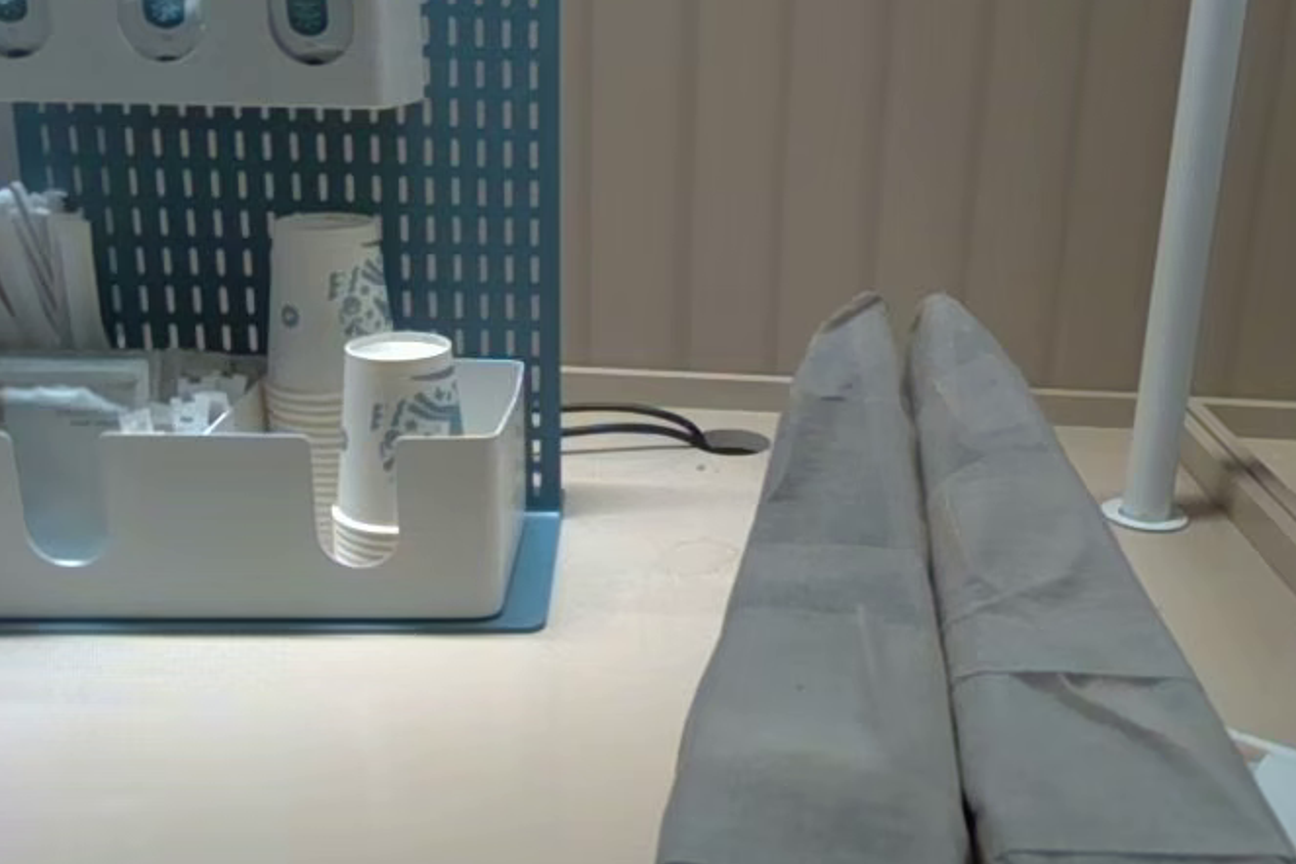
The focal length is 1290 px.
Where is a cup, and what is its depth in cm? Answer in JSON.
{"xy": [403, 372], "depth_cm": 62.2}
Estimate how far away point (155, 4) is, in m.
0.592
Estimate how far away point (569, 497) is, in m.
0.839
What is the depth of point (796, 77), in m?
0.962
